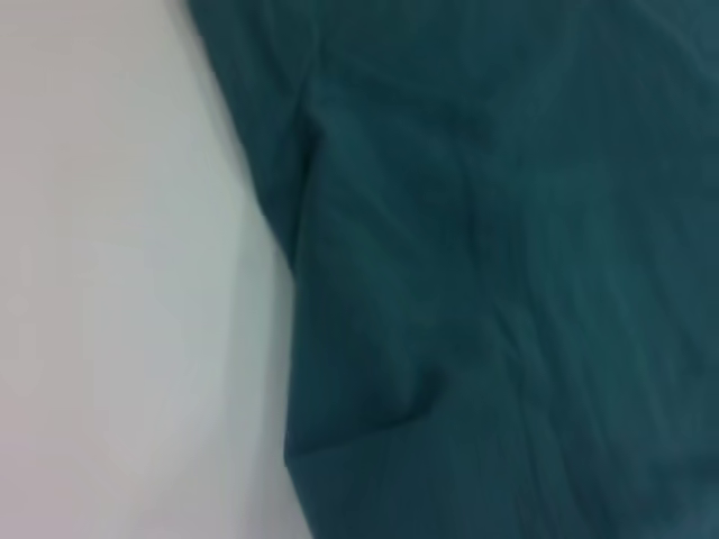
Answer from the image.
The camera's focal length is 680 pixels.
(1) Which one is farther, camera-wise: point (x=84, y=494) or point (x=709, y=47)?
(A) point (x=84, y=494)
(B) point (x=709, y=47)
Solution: (B)
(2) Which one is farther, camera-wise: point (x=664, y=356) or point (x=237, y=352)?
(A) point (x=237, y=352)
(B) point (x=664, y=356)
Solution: (B)
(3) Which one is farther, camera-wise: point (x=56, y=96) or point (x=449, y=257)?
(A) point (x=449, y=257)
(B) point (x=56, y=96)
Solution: (A)
